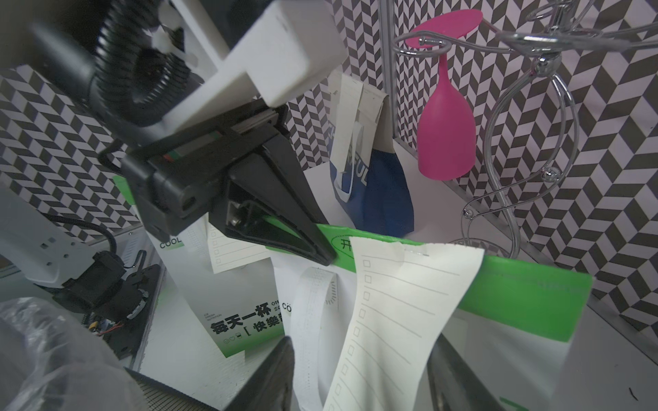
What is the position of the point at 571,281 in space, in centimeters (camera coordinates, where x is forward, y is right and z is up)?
(8.0, 8.0, -2.2)

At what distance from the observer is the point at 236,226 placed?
0.503ft

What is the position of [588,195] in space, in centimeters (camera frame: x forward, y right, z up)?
(32.2, 34.6, 2.4)

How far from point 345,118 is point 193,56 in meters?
0.307

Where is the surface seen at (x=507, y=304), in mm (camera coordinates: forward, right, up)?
(91, 66, -34)

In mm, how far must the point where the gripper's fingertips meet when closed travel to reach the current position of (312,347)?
72

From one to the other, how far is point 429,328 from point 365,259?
0.160 ft

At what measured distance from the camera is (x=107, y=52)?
82 millimetres

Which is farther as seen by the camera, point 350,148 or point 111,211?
point 111,211

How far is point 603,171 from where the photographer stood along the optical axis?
297mm

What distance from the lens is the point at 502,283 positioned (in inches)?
3.57

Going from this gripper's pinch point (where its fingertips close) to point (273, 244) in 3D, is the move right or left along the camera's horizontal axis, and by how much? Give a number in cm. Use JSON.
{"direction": "left", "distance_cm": 5.2}

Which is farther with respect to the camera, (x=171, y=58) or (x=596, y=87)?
(x=596, y=87)

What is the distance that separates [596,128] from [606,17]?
0.372ft

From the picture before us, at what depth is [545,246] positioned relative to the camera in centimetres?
40.6

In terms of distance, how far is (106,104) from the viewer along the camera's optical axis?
9.3cm

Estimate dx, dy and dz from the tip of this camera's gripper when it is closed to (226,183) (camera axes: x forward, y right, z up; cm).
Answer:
(2.8, -6.6, 6.6)

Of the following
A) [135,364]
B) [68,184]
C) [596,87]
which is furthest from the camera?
[68,184]

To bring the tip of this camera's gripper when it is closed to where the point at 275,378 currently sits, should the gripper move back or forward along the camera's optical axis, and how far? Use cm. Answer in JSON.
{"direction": "back", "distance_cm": 1.8}

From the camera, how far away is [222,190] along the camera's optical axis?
127 millimetres

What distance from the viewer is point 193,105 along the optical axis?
9.7 centimetres

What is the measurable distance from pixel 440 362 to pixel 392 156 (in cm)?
30.1

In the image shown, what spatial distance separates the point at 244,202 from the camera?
0.132 meters

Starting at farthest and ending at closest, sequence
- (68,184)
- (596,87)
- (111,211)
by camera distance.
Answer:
(111,211) > (68,184) > (596,87)

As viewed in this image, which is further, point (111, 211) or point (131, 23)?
point (111, 211)

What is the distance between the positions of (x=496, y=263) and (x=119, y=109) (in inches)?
6.43

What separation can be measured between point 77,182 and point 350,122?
2.326 ft
